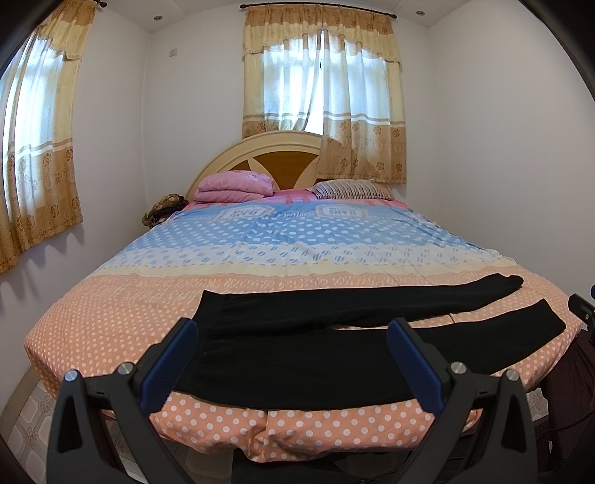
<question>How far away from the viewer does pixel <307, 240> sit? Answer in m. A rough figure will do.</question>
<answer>Around 0.8 m</answer>
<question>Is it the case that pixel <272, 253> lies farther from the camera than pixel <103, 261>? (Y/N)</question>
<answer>N</answer>
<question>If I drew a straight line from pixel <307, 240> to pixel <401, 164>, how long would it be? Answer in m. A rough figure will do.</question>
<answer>Around 1.4 m</answer>
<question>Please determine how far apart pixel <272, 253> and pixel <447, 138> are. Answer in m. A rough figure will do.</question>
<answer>Around 2.0 m</answer>
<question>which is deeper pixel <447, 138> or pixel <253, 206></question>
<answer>Pixel <447, 138></answer>
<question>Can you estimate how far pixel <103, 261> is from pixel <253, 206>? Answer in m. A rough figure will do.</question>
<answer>Around 1.2 m</answer>
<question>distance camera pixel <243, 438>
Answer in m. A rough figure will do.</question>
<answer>Around 0.2 m</answer>
